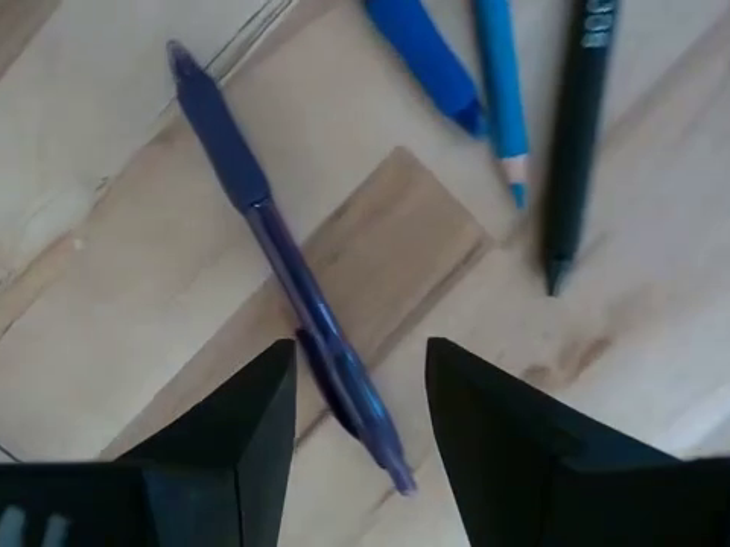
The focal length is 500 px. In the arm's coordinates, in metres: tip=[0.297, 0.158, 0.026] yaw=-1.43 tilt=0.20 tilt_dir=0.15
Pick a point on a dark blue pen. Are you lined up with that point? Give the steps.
Dark blue pen: pixel (274, 249)
Spot straight below the gripper: (358, 318)
Error right in the picture: about -0.024 m
Error up in the picture: about 0.020 m
Picture right, in the arm's axes = (cos(yaw), sin(yaw)) = (cos(-1.43), sin(-1.43)) = (0.140, -0.990)
Picture up, in the arm's axes = (-sin(yaw), cos(yaw)) = (0.990, 0.140)
Move = error right * picture right + error up * picture up = -0.024 * (0.140, -0.990) + 0.020 * (0.990, 0.140) = (0.016, 0.027) m
New position = tip + move = (0.297, 0.158) + (0.016, 0.027) = (0.313, 0.185) m
Distance to move = sqrt(0.016^2 + 0.027^2) = 0.031 m
Lined up (within 0.02 m)? 0.031 >= 0.02, so no
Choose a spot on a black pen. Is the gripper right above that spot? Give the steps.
Black pen: pixel (580, 137)
Spot straight below the gripper: (358, 318)
Error right in the picture: about 0.057 m
Error up in the picture: about 0.052 m
Picture right, in the arm's axes = (cos(yaw), sin(yaw)) = (cos(-1.43), sin(-1.43)) = (0.140, -0.990)
Picture up, in the arm's axes = (-sin(yaw), cos(yaw)) = (0.990, 0.140)
Move = error right * picture right + error up * picture up = 0.057 * (0.140, -0.990) + 0.052 * (0.990, 0.140) = (0.059, -0.049) m
New position = tip + move = (0.297, 0.158) + (0.059, -0.049) = (0.356, 0.109) m
Distance to move = sqrt(0.059^2 + (-0.049)^2) = 0.077 m
Lined up (within 0.02 m)? 0.077 >= 0.02, so no
